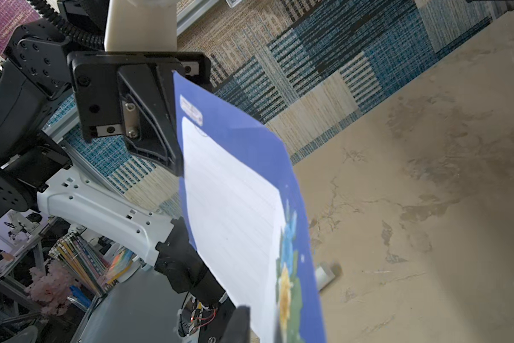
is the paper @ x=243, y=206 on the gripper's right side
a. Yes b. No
b

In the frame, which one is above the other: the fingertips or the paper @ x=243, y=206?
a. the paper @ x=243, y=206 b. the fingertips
a

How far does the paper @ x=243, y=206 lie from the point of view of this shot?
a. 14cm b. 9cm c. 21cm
a

